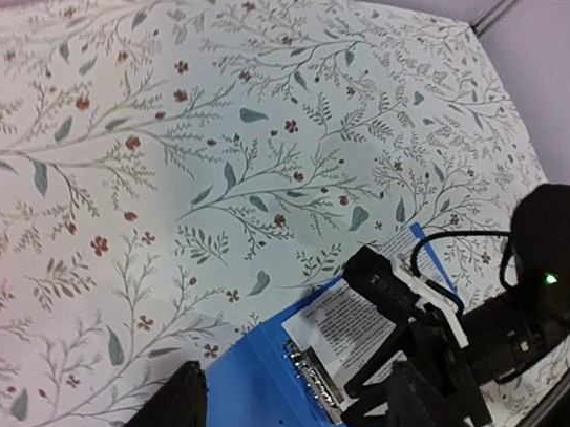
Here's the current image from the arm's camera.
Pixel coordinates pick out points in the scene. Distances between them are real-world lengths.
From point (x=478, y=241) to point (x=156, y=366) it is 41.6 cm.
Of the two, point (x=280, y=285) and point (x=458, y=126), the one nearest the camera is point (x=280, y=285).
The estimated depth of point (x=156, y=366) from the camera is 27.8 cm.
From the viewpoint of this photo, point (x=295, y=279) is 34.3 cm away.
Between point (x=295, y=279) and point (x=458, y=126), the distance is 35.4 cm.
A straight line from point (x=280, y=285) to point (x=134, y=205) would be 15.7 cm long.
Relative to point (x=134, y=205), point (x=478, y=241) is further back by 12.6 cm.
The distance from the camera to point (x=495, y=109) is 54.9 cm.
